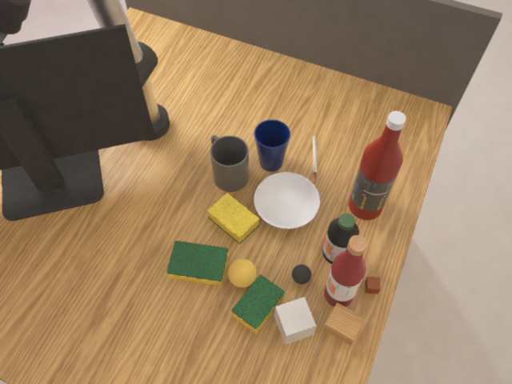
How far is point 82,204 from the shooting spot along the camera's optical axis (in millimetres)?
1138

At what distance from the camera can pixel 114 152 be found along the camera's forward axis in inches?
48.10

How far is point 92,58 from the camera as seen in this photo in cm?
91.7

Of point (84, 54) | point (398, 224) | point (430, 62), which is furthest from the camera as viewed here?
point (430, 62)

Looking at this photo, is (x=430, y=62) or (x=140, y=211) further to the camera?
(x=430, y=62)

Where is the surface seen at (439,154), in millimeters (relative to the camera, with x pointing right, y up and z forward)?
(704, 143, 1975)

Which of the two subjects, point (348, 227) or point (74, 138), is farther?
point (74, 138)

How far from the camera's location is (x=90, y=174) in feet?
3.859

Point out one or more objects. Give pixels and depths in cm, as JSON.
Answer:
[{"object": "sponge", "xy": [233, 218], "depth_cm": 109.2}, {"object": "bottle", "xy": [339, 236], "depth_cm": 98.0}]

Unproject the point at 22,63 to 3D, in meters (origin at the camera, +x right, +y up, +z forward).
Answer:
(-0.403, 0.221, 0.886)

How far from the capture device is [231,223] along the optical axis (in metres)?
1.085

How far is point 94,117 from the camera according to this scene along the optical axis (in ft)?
3.406

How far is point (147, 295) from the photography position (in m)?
1.035

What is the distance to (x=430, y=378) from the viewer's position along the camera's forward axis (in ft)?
5.060

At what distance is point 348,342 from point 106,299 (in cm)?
48.4

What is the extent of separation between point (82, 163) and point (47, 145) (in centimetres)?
13.0

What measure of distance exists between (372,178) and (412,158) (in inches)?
10.55

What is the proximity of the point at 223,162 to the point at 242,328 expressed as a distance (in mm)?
389
